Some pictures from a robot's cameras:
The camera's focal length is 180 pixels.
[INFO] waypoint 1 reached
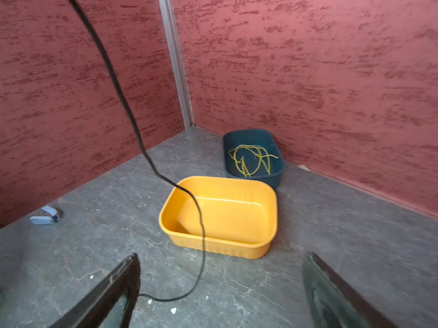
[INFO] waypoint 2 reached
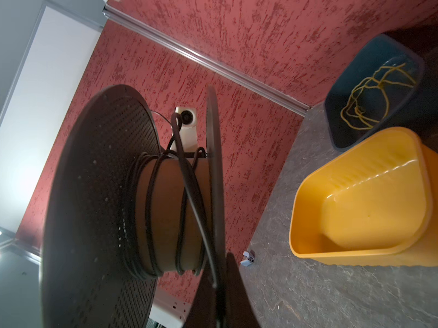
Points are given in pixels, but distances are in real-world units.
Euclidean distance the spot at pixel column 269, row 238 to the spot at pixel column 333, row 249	28.7 cm.
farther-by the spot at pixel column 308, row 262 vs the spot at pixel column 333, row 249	5.5 cm.
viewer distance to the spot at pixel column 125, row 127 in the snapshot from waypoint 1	71.9 cm.
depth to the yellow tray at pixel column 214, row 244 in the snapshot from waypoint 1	35.2 cm.
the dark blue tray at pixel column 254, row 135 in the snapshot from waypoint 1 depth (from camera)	65.2 cm.
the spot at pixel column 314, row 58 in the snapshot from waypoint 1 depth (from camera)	43.0 cm.
